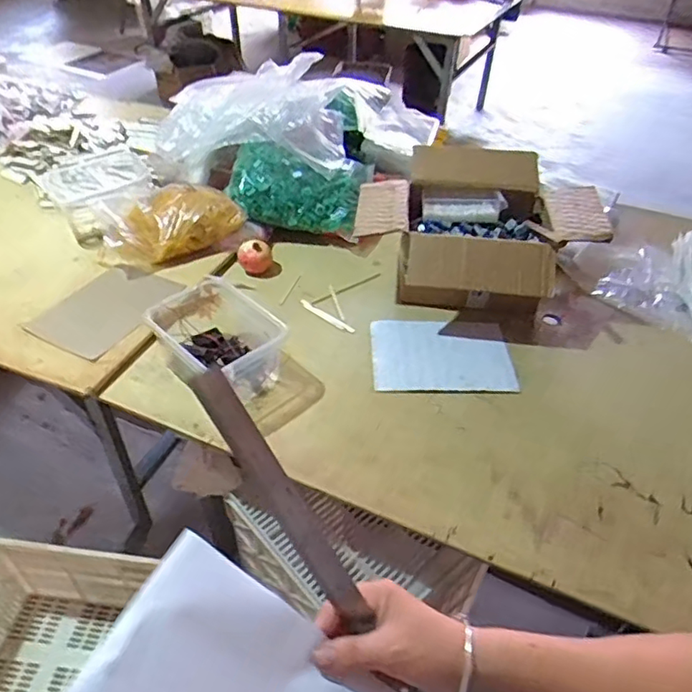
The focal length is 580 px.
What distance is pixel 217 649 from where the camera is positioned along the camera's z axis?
0.410 m

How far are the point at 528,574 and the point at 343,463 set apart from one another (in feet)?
1.101

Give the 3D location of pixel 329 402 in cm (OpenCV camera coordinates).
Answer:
(-3.1, 10.6, 108.9)

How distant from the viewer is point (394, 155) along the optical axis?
156.0 centimetres

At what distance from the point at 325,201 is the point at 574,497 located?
0.934 m

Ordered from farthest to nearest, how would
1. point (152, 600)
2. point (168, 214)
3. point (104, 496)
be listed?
point (104, 496)
point (168, 214)
point (152, 600)

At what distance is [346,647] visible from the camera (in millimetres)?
433

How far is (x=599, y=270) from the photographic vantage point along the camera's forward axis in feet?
4.890

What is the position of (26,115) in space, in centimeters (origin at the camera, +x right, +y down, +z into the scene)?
(-112.9, -81.4, 203.4)

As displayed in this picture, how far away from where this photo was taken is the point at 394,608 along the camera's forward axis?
45.4 centimetres

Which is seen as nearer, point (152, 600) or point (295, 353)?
point (152, 600)

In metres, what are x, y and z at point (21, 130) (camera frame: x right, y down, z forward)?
(-1.084, -0.718, 1.919)

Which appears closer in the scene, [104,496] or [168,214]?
[168,214]

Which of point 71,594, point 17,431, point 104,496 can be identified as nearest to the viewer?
point 71,594

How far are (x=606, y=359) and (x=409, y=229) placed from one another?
0.507 m

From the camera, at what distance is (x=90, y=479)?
1.907 meters

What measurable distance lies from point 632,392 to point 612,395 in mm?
45

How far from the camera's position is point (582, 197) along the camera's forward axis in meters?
1.316

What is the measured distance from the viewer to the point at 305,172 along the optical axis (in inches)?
59.33

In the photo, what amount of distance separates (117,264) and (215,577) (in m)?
1.146

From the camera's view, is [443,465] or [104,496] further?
[104,496]

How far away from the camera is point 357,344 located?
122.9 centimetres

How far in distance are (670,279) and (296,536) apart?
131.3 centimetres
